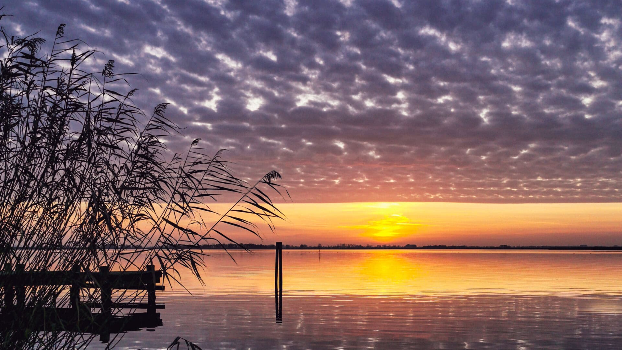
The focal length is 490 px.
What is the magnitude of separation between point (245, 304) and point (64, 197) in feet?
76.5

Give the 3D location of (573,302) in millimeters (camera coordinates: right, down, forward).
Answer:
(15686, 7644, 29312)

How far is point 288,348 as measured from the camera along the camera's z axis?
17156 millimetres

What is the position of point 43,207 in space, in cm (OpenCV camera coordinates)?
(-376, 45, 690)

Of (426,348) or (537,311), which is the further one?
(537,311)

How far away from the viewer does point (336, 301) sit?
3000cm

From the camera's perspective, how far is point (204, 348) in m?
17.1

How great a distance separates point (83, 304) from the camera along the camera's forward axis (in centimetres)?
624

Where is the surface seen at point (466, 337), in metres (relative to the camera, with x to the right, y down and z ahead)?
(6.06, 6.31, 19.03)

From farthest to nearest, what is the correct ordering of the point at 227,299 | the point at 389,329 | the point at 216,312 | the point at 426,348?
the point at 227,299, the point at 216,312, the point at 389,329, the point at 426,348

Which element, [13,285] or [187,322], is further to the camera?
[187,322]

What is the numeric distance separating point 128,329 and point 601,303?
1064 inches

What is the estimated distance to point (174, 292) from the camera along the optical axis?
3572 cm

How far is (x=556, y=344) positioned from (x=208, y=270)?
55.4 m

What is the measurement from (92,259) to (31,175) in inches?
56.1

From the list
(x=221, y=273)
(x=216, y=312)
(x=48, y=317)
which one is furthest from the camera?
(x=221, y=273)

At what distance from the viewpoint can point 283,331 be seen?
20.6m

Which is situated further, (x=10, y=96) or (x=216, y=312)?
(x=216, y=312)

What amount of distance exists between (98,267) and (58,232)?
40.4 inches

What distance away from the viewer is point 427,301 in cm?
3002

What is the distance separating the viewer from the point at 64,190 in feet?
23.3

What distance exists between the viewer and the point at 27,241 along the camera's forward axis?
6609mm

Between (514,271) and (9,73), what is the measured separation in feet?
224
